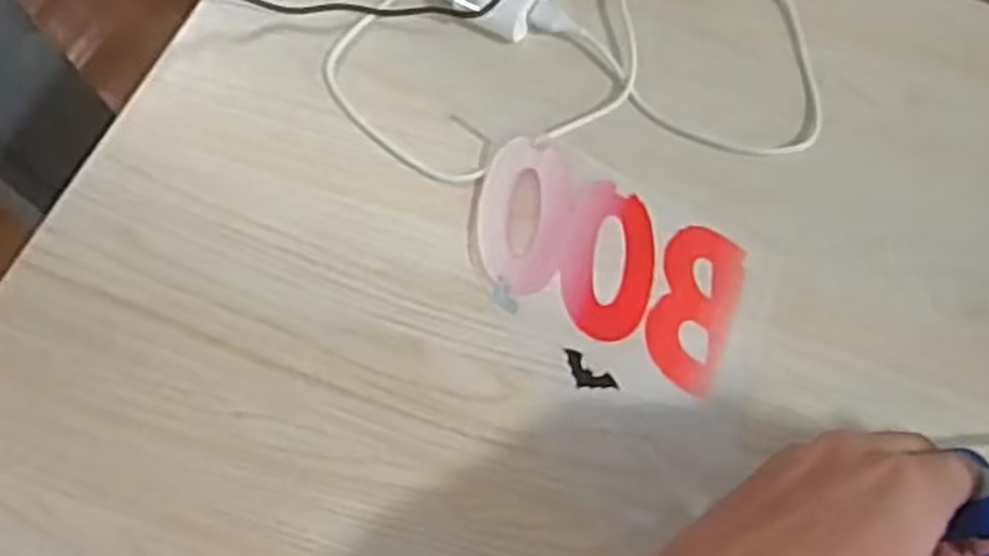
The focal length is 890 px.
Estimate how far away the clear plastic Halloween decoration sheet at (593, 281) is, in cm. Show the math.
Edge pixels: (473, 199), (733, 329)
Actual size ≈ 14.5 cm
Size in the image = √((733 − 473)² + (329 − 199)²) = 291 px
Depth = focal length × actual size / size in the image = 890 × 14.5 / 291 = 44.3 cm
